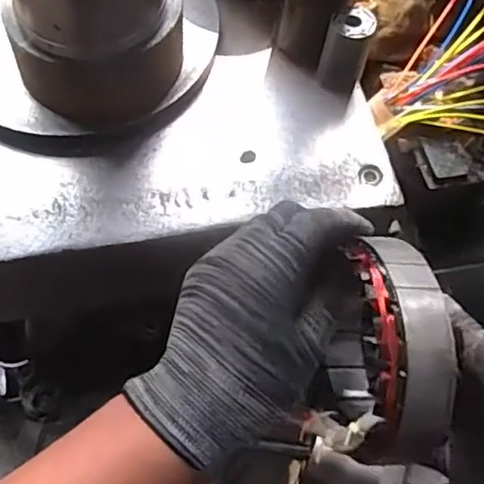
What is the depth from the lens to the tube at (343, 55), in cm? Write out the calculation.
Edges: (360, 4), (331, 91)
Actual span across the view ≈ 8.2 cm
Span in pixels = sqrt((360 - 331)^2 + (91 - 4)^2) = 92 px
Focal length ≈ 610 px
Distance = focal length * actual span / span in pixels = 610 * 8.2 / 92 = 54.4 cm
